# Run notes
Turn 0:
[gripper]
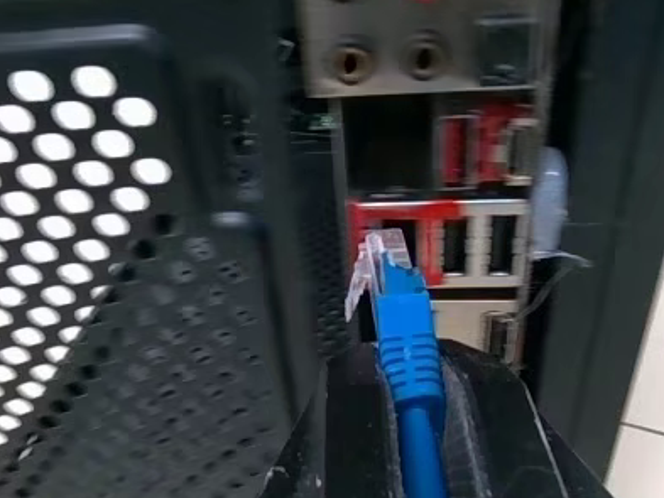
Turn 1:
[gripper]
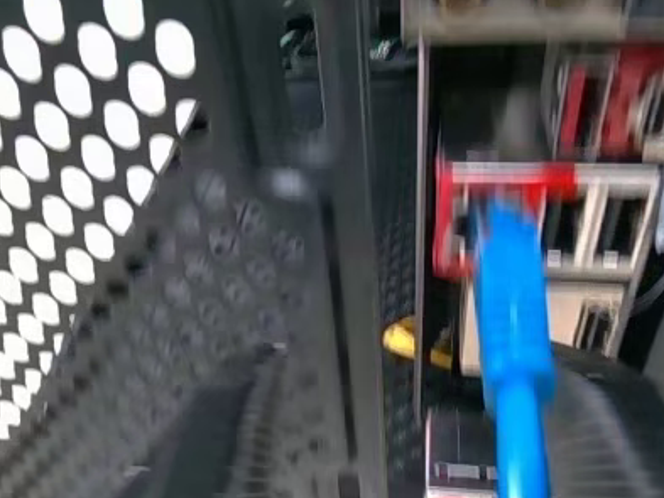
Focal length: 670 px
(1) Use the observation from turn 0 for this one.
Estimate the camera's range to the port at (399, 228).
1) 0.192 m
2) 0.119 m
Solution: 2
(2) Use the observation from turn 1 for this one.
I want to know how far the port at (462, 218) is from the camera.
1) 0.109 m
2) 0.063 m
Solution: 1
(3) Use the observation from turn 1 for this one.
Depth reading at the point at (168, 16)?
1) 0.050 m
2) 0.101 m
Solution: 2
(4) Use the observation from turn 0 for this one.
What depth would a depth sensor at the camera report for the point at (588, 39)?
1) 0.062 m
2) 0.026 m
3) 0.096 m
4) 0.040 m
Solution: 3
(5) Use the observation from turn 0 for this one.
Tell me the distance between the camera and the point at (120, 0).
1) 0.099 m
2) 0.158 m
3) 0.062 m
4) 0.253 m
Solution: 1
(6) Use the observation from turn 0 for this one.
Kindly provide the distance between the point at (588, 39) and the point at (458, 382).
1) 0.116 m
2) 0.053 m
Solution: 2
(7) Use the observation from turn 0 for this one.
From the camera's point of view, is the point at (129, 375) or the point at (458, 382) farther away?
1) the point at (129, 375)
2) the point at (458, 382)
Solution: 1
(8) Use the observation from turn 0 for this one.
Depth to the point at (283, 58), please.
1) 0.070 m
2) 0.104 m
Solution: 2
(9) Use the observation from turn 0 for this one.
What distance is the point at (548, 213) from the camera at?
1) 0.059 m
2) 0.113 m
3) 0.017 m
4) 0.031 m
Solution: 2
